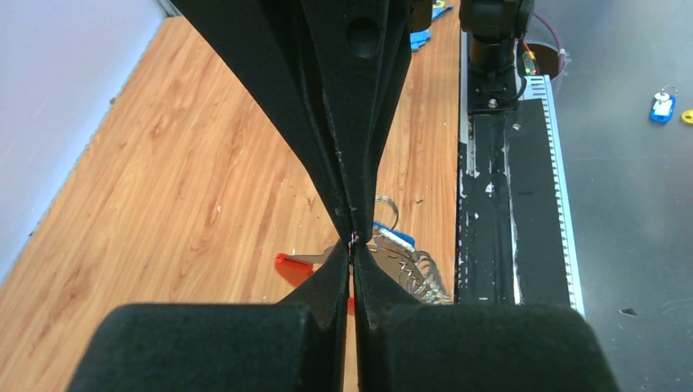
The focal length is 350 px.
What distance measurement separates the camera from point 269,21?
2.97 inches

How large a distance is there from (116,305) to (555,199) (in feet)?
2.011

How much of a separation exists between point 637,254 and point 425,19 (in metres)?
0.406

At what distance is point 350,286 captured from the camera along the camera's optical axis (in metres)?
0.100

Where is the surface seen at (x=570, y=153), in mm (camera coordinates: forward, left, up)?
(459, -286, 61)

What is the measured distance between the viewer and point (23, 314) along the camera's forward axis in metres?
0.529

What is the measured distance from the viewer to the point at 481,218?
1.459 ft

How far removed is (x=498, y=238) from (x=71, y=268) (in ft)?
2.094

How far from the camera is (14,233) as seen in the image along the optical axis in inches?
23.80

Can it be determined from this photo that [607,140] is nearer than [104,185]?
Yes

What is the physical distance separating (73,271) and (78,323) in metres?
0.092

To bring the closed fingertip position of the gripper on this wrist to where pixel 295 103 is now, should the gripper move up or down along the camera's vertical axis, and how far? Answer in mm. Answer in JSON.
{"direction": "up", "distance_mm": 43}

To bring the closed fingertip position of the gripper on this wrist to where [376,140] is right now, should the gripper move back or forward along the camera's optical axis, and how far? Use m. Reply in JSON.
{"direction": "back", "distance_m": 0.019}

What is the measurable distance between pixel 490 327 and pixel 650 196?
506 millimetres

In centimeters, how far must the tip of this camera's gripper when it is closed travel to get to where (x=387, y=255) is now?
2.0

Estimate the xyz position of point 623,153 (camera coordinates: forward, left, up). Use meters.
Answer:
(0.442, -0.343, 0.058)

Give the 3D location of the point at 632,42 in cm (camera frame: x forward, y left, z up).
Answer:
(52.5, -42.1, 23.7)

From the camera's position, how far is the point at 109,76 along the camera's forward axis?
762mm

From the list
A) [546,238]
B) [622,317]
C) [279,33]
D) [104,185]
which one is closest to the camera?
[279,33]

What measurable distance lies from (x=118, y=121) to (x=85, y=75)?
117mm

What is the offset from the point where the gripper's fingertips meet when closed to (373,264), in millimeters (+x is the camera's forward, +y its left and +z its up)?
(-37, -7, -2)

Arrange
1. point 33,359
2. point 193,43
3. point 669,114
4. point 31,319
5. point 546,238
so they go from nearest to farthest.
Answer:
point 546,238
point 669,114
point 33,359
point 31,319
point 193,43

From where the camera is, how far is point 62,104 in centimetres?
67.4

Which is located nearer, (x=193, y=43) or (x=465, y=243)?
(x=465, y=243)

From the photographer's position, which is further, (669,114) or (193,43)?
(193,43)

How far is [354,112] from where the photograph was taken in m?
0.092

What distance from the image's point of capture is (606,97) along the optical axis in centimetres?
48.8
